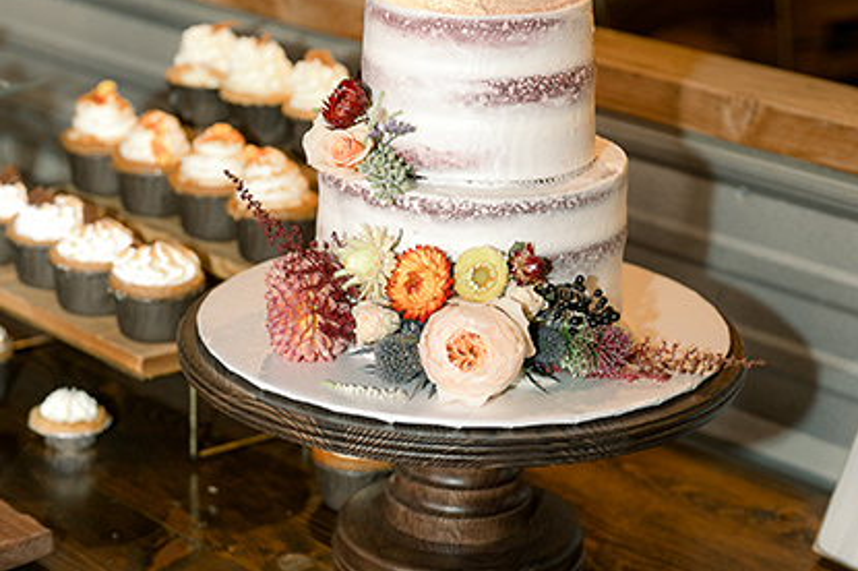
distance camera to the floral arrangement on cake at 439,294: 5 feet
the two-tier naked cake at 482,123–the surface at 106,121 distance: 2 feet
the surface at 646,348 depth: 5 feet
the two-tier naked cake at 482,123 depth value: 5 feet
